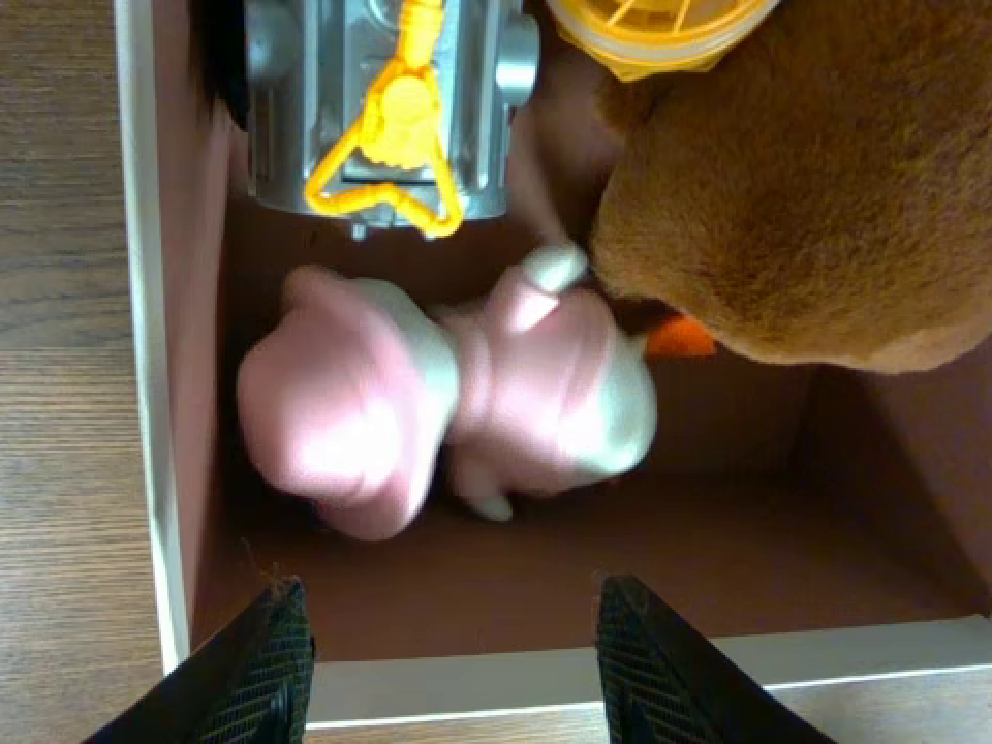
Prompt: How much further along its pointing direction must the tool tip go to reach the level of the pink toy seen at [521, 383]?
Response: 7.2 cm from the fingertips.

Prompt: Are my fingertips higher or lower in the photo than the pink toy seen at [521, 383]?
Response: The fingertips are lower in the photo.

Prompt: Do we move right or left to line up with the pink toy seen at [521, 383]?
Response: Right!

